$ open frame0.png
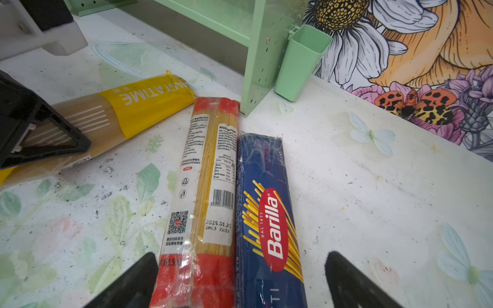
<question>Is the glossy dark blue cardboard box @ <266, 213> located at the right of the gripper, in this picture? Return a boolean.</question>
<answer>true</answer>
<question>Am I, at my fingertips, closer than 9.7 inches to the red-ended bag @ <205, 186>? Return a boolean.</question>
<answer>true</answer>
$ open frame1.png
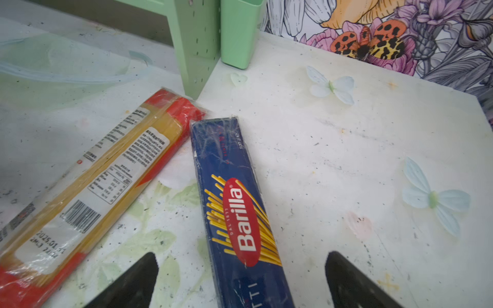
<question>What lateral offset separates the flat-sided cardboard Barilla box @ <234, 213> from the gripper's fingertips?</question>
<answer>0.2 inches to the left</answer>
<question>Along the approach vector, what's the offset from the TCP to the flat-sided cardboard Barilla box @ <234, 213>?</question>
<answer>approx. 3.0 inches</answer>
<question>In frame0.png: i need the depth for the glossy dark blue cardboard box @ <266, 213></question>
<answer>approx. 7.8 inches</answer>
